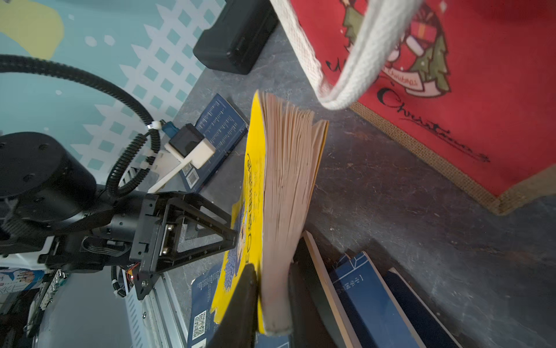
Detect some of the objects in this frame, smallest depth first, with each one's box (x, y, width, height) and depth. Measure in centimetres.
1. dark blue book: [384, 268, 78, 80]; 15.5 cm
2. dark blue book: [330, 252, 95, 96]; 15.9 cm
3. dark blue book: [187, 264, 103, 84]; 26.1 cm
4. black case: [193, 0, 85, 75]; 39.9 cm
5. dark blue book: [180, 94, 68, 98]; 42.0 cm

